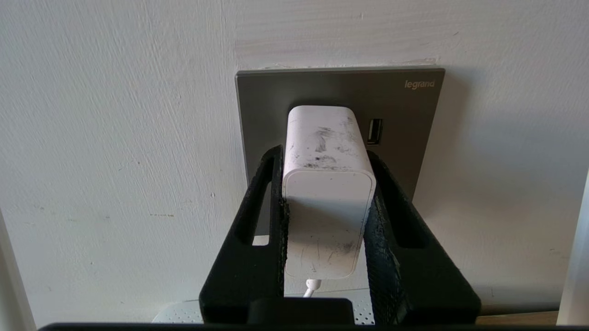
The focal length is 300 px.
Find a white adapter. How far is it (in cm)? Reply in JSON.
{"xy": [328, 183], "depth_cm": 9.5}
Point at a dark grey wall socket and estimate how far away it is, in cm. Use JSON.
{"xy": [340, 88], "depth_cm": 12.6}
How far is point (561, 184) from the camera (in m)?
0.169
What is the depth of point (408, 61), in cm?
12.8
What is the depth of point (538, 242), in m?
0.195
